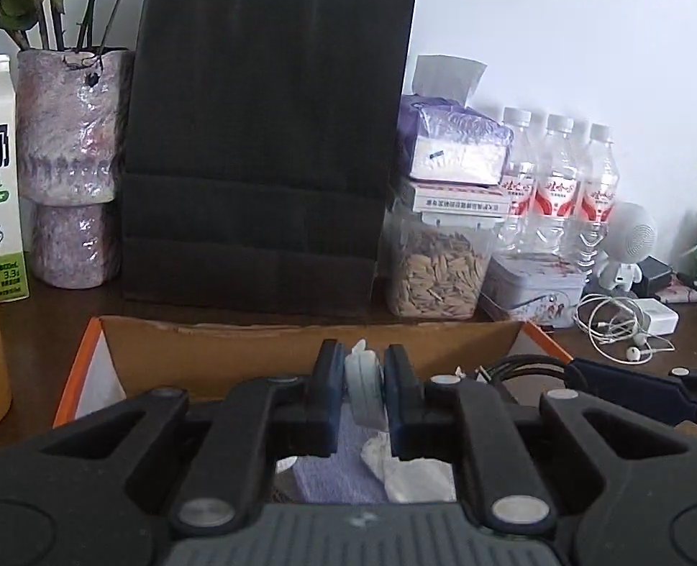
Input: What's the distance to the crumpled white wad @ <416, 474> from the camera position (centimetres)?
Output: 26.3 cm
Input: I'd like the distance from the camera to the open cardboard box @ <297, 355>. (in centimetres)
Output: 37.8 cm
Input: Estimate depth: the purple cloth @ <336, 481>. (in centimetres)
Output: 25.5 cm
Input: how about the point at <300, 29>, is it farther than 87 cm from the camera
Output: no
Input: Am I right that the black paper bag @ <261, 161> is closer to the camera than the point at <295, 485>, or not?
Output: no
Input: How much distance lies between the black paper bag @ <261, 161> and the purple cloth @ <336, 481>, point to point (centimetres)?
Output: 32.1 cm
